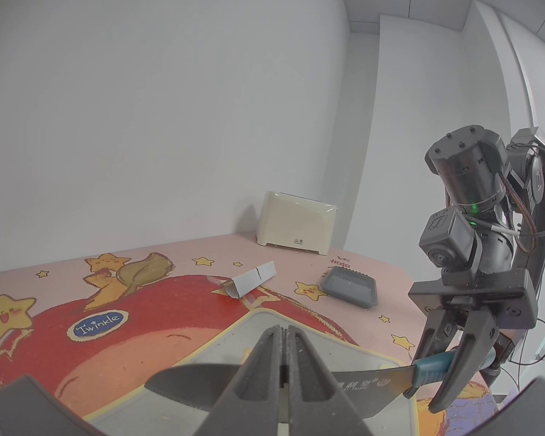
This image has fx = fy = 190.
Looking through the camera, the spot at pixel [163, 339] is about 13.6 centimetres away.
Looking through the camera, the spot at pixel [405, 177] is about 113.6 centimetres away.
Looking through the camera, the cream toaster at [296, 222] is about 53.5 centimetres away.
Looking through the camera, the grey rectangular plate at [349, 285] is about 35.1 centimetres away.
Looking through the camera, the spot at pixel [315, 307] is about 25.2 centimetres away.
